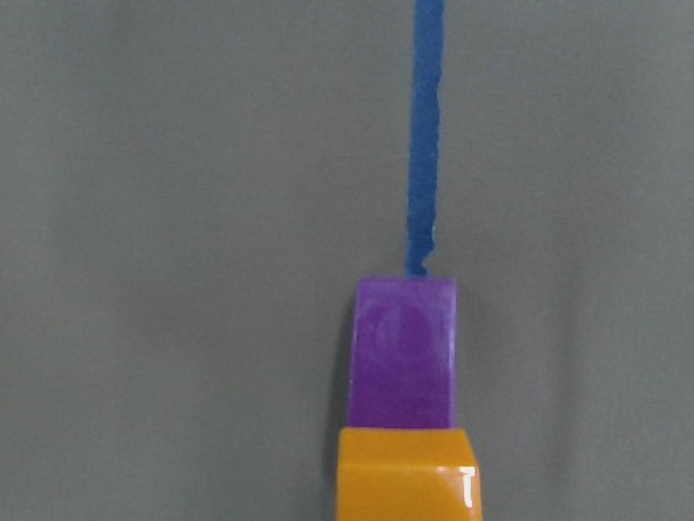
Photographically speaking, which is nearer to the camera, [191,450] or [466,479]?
[466,479]

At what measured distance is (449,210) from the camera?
8.37 inches

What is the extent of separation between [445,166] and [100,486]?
6.83 inches

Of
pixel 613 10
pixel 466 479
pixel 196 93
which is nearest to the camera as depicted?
pixel 466 479

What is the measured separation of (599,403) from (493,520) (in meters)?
0.054

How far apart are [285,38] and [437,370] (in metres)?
0.123

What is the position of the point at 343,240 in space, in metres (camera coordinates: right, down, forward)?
(-0.001, -0.007, 0.219)

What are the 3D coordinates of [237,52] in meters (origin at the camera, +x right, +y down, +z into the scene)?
(-0.038, -0.073, 0.219)

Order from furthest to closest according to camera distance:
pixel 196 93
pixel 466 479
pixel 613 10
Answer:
1. pixel 196 93
2. pixel 613 10
3. pixel 466 479

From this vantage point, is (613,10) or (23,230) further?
(23,230)

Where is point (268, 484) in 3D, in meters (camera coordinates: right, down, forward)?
(-0.028, 0.081, 0.229)

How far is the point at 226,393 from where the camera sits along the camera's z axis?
229 millimetres

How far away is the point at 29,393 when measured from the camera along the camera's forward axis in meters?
0.240

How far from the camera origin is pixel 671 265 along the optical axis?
20.4 cm

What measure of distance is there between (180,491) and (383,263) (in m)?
0.113

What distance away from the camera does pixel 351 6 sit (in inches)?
8.35

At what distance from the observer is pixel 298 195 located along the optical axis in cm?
22.0

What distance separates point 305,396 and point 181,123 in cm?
10.7

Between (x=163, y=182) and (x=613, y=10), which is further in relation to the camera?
(x=163, y=182)

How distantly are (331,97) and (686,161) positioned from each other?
118 mm

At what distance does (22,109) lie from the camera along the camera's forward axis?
232 mm

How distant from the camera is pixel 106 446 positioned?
237 mm

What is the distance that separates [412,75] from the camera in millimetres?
211
